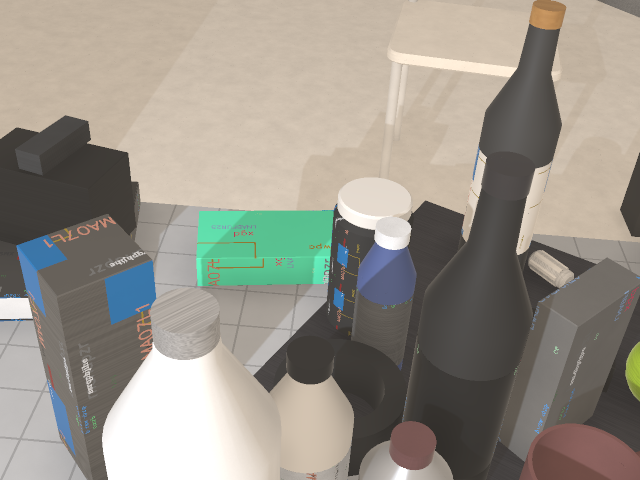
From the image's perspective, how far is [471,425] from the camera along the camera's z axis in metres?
0.562

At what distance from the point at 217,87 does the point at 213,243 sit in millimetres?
2041

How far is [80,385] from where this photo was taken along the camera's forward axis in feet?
1.804

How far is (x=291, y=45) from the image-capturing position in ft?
10.219

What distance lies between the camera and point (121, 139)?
2447 millimetres

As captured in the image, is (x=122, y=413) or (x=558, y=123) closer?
(x=122, y=413)

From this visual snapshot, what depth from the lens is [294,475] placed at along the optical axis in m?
0.509

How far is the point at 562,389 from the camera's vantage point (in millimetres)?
614

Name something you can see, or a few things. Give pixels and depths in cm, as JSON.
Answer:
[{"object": "bottle", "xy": [385, 290], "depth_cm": 66.4}]

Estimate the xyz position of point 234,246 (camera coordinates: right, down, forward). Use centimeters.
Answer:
(-9.1, 0.7, 82.6)

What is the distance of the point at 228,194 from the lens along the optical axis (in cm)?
222.9

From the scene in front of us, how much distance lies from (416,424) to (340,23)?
300.1cm

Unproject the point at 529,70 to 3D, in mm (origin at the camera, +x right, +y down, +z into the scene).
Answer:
(197, -160, 731)

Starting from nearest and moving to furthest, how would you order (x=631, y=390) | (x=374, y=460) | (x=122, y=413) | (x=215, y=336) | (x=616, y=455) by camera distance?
(x=215, y=336)
(x=122, y=413)
(x=374, y=460)
(x=616, y=455)
(x=631, y=390)

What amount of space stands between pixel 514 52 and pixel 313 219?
1.315 metres

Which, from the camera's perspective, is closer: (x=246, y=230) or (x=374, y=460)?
(x=374, y=460)

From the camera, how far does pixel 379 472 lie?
0.521m

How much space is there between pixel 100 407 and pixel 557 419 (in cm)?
36.8
